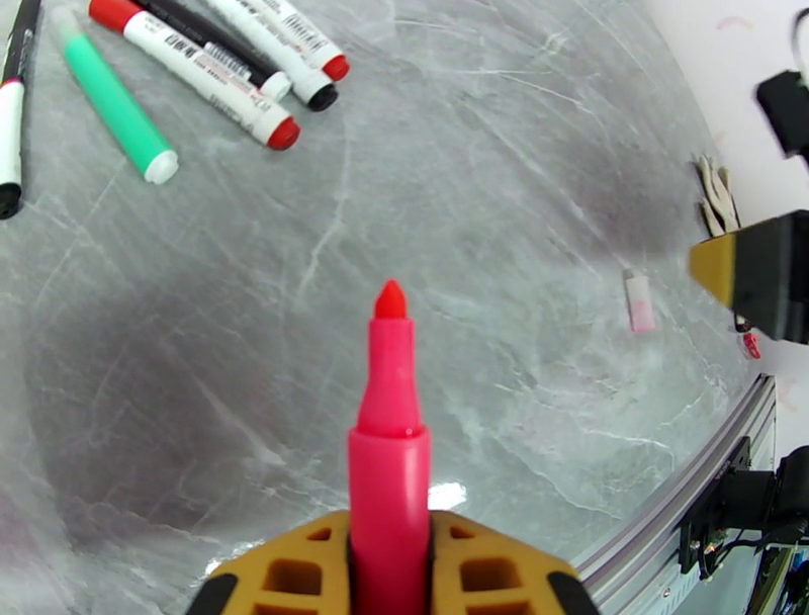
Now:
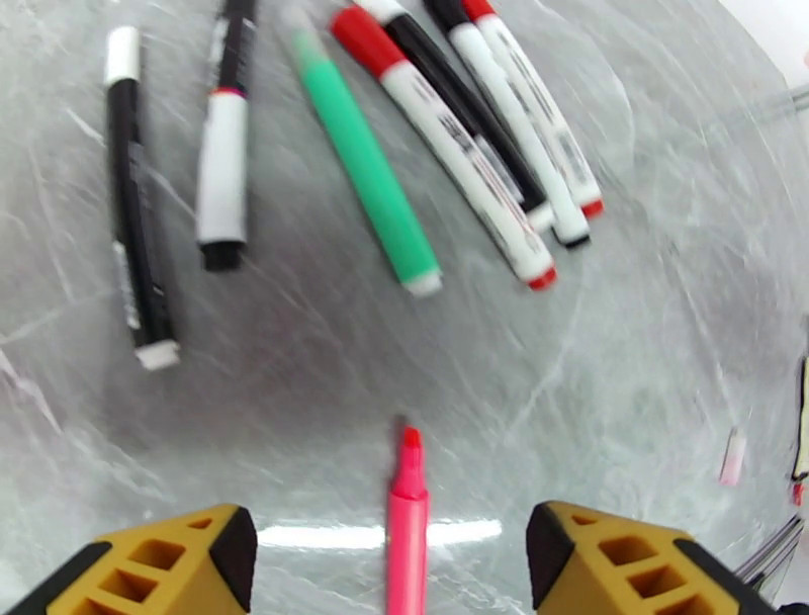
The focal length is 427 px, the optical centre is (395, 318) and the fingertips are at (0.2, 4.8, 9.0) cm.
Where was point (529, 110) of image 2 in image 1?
[254, 10]
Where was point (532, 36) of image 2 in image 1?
out of view
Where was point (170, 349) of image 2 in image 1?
out of view
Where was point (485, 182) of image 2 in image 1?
[208, 71]
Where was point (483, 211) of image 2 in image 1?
[212, 96]
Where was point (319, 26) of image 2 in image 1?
[81, 17]
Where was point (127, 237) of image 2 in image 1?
out of view
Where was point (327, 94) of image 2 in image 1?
[77, 57]
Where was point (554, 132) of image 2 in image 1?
[282, 18]
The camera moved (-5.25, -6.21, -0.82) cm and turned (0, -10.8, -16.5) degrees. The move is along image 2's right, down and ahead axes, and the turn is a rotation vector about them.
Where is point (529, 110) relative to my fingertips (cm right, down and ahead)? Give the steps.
In image 1: (254, 10)
Lens distortion: too large to triangulate
Depth by eye ≈ 16.2 cm
Right of the camera ≈ 5.9 cm
Down from the camera ≈ -9.1 cm
Offset = (right, down, depth) − fingertips = (5.9, -9.1, 16.2) − (0.2, 4.8, 9.0) = (5.7, -13.9, 7.2) cm
Between the fingers? no
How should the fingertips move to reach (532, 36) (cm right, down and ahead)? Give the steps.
In image 1: out of view, so can't triangulate
Depth by eye ≈ 18.3 cm
Right of the camera ≈ 7.5 cm
Down from the camera ≈ -15.4 cm
Offset = (right, down, depth) − fingertips = (7.5, -15.4, 18.3) − (0.2, 4.8, 9.0) = (7.3, -20.2, 9.3) cm
Between the fingers? no
